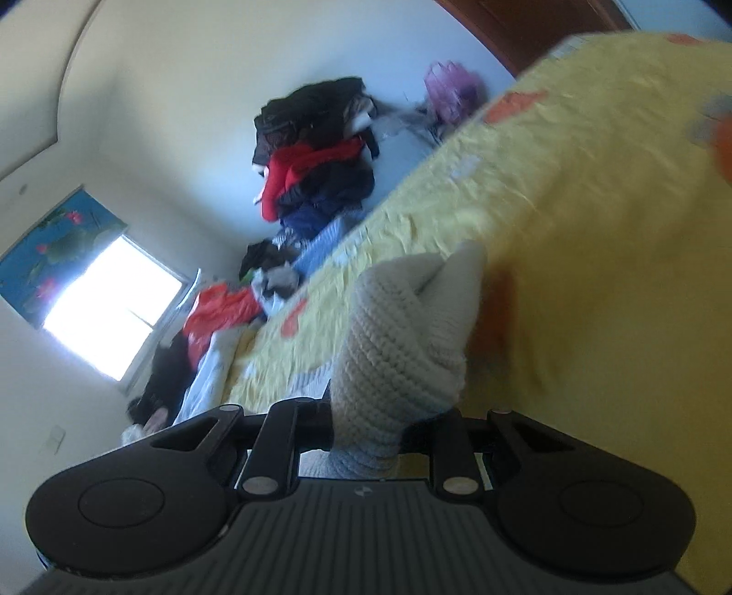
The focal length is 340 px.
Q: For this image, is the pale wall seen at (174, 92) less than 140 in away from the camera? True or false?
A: True
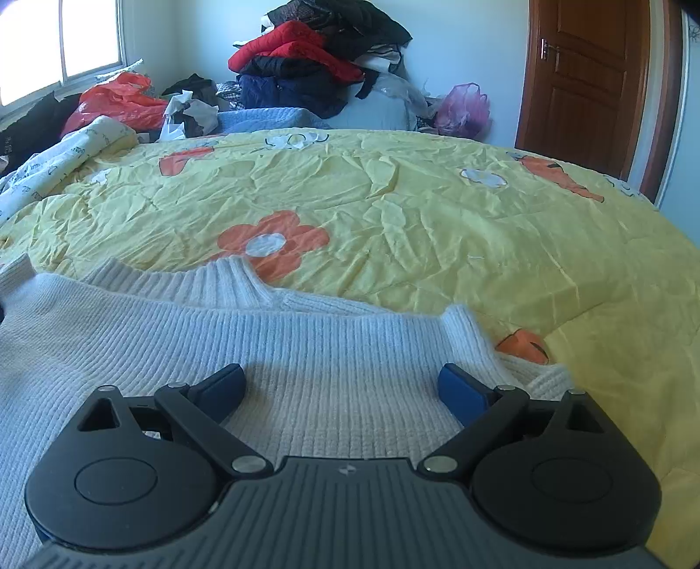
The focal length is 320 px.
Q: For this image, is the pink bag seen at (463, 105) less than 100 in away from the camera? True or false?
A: True
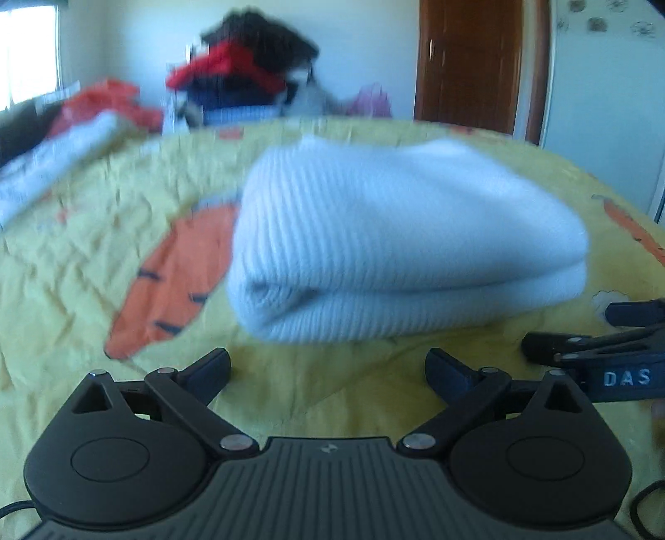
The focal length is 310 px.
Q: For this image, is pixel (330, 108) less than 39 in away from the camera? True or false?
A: False
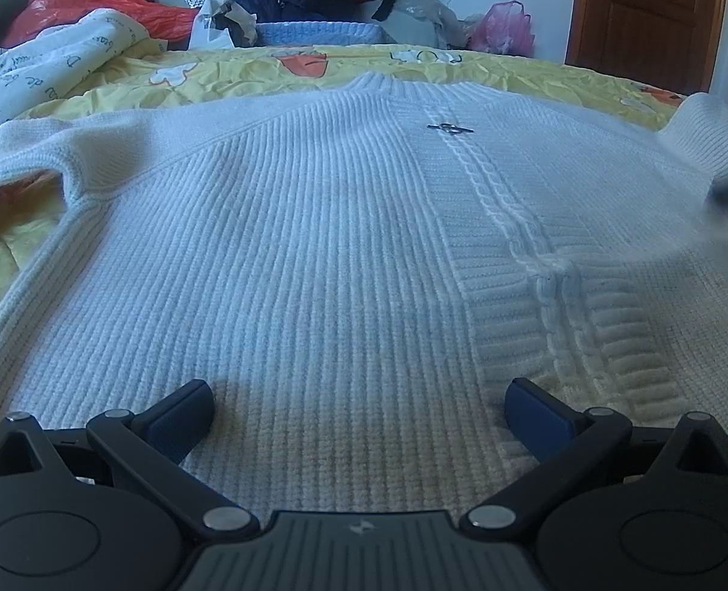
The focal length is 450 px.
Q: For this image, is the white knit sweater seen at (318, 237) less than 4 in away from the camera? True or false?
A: False
